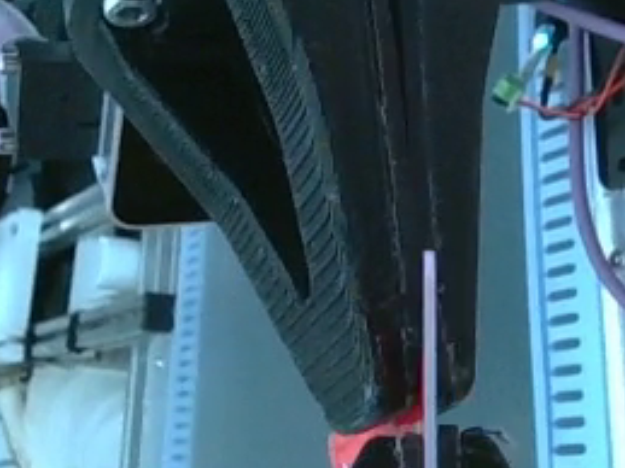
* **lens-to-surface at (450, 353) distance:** 9.8 cm.
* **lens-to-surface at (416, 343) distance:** 9.3 cm.
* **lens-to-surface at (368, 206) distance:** 9.2 cm.
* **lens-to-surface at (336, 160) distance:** 9.1 cm.
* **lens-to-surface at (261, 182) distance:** 11.6 cm.
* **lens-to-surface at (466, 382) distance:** 10.0 cm.
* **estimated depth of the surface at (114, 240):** 85.0 cm.
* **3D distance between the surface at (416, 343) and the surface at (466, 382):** 1.0 cm.
